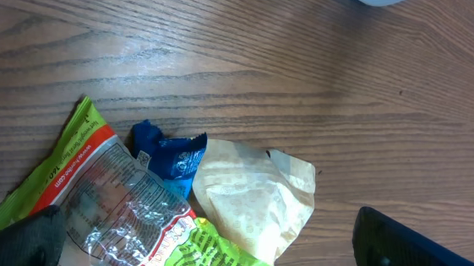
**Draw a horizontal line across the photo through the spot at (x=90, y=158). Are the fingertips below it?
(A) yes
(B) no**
(A)

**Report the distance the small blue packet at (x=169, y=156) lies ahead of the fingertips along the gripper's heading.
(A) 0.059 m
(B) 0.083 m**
(B)

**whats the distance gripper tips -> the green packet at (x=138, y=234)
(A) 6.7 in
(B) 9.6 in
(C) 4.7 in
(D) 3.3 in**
(D)

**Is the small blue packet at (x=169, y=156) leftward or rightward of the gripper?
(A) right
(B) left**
(B)

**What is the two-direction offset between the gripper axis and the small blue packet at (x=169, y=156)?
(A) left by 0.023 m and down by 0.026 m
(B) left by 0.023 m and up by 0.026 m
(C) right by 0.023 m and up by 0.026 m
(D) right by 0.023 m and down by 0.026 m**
(A)

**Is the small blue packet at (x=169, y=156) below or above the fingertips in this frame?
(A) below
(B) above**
(B)

